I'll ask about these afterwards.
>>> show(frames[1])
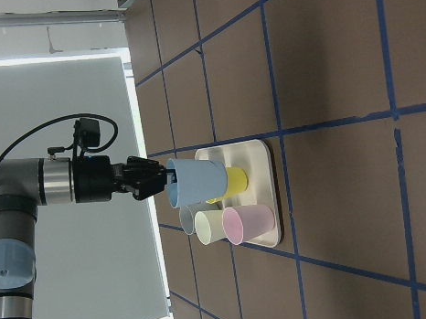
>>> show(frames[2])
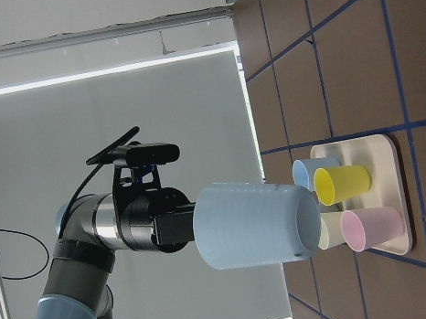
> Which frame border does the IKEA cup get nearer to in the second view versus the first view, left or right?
right
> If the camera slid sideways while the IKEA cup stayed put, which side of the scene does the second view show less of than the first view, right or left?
right
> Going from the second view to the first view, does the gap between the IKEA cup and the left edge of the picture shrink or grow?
shrink
